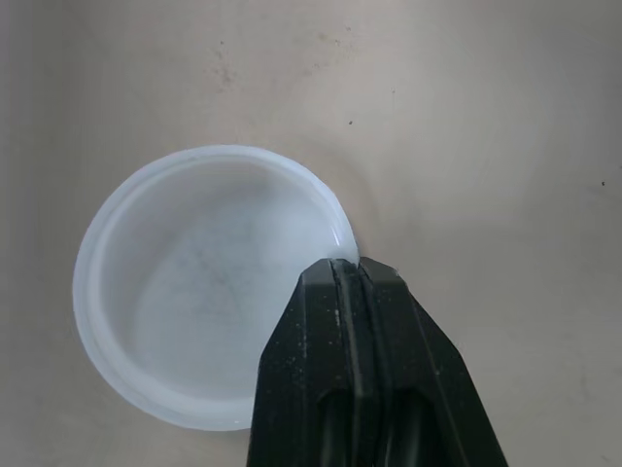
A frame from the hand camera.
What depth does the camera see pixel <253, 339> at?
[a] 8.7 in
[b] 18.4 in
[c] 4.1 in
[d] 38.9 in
[c]
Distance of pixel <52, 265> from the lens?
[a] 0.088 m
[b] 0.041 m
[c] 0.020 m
[a]
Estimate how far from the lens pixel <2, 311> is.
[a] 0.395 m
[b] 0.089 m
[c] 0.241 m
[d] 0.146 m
[b]
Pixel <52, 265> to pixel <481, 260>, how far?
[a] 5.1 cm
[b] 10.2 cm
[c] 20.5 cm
[b]
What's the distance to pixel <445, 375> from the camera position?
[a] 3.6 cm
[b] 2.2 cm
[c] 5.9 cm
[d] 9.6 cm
[c]
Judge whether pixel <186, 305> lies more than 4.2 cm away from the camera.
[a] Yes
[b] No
[a]
